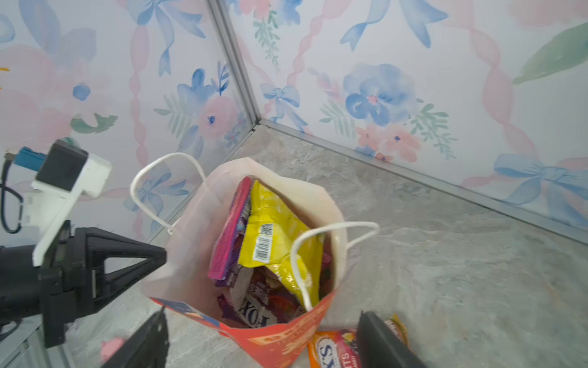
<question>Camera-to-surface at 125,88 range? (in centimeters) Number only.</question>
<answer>50.3</answer>
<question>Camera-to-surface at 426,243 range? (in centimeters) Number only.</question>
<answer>50.3</answer>
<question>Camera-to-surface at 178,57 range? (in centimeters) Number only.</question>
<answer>58.0</answer>
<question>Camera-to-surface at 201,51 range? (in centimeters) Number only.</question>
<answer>62.6</answer>
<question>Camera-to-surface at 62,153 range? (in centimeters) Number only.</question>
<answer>18.3</answer>
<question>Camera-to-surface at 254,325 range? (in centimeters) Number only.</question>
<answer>34.2</answer>
